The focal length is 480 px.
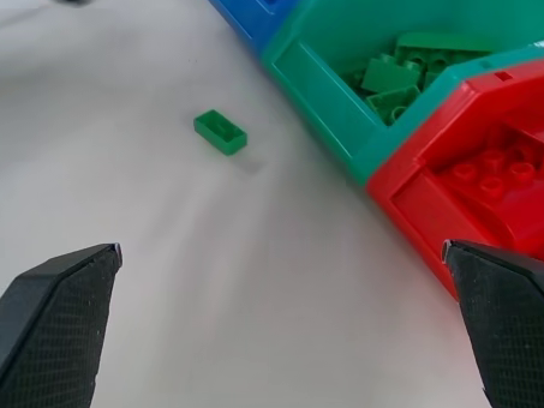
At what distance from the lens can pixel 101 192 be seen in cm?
26.5

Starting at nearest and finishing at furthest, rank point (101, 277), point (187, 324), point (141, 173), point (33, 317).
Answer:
point (33, 317) < point (101, 277) < point (187, 324) < point (141, 173)

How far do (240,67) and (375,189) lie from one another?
170mm

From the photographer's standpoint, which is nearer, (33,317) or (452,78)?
(33,317)

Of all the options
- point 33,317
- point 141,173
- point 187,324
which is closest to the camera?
point 33,317

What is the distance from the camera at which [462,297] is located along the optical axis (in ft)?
0.318

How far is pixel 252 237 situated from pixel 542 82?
0.512 feet

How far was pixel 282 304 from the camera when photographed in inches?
8.78

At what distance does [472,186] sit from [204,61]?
0.225 meters

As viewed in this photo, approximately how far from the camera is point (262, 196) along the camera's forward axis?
0.270 metres

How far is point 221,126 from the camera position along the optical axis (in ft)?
0.945

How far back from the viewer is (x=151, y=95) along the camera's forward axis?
1.075ft

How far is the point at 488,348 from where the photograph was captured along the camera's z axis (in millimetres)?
85

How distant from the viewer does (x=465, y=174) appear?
0.210 metres

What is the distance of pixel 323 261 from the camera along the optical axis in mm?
241

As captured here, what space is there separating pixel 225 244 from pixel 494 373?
17.6 cm

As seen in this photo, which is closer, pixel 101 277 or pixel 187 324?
pixel 101 277

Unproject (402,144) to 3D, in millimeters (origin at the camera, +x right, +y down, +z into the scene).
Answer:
(61, -28, 223)

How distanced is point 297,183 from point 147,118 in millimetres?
111

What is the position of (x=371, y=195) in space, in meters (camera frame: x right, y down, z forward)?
(0.049, -0.004, 0.234)

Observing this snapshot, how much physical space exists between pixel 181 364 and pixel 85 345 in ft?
0.424

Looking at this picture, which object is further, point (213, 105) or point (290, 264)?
point (213, 105)

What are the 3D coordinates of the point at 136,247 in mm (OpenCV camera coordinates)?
(-69, 22, 242)
